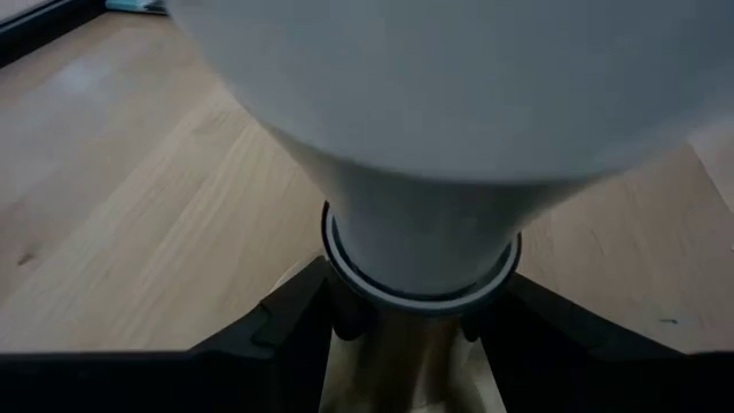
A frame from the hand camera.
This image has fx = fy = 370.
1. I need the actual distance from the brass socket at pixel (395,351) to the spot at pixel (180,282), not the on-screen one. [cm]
About 9.9 cm
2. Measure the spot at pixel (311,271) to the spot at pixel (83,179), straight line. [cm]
About 17.2 cm
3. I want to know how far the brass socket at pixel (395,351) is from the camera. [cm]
About 10.0 cm
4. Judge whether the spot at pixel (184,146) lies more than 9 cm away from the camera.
Yes
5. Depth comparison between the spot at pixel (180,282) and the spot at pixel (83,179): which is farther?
The spot at pixel (83,179)
